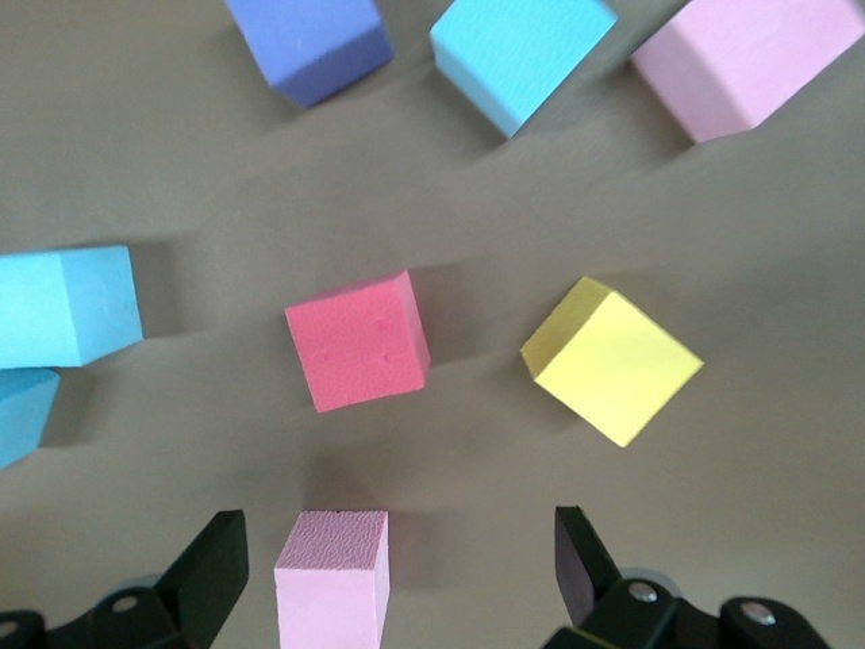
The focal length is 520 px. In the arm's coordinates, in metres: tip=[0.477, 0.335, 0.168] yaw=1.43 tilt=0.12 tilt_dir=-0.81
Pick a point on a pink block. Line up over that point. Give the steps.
Pink block: pixel (358, 331)
Where the gripper would land: (435, 364)
Gap right in the picture ≈ -0.035 m
Gap up in the picture ≈ 0.034 m
Picture right, in the arm's axes = (cos(yaw), sin(yaw)) = (cos(1.43), sin(1.43)) = (0.140, 0.990)
Picture up, in the arm's axes = (-sin(yaw), cos(yaw)) = (-0.990, 0.140)
Move = gap right × picture right + gap up × picture up = -0.035 × (0.140, 0.990) + 0.034 × (-0.990, 0.140) = (-0.039, -0.030) m
Target = tip + move = (0.477, 0.335) + (-0.039, -0.030) = (0.438, 0.305) m
Length of the move = √((-0.039)² + (-0.030)²) = 0.049 m
Lined up already (within 0.02 m)? 0.049 ≥ 0.02, so no
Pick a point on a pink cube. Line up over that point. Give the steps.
Pink cube: pixel (331, 575)
Where the gripper would land: (435, 364)
Gap right in the picture ≈ -0.058 m
Gap up in the picture ≈ -0.110 m
Picture right, in the arm's axes = (cos(yaw), sin(yaw)) = (cos(1.43), sin(1.43)) = (0.140, 0.990)
Picture up, in the arm's axes = (-sin(yaw), cos(yaw)) = (-0.990, 0.140)
Move = gap right × picture right + gap up × picture up = -0.058 × (0.140, 0.990) + (-0.110) × (-0.990, 0.140) = (0.101, -0.073) m
Target = tip + move = (0.477, 0.335) + (0.101, -0.073) = (0.578, 0.262) m
Length of the move = √(0.101² + (-0.073)²) = 0.125 m
Lined up already (within 0.02 m)? 0.125 ≥ 0.02, so no
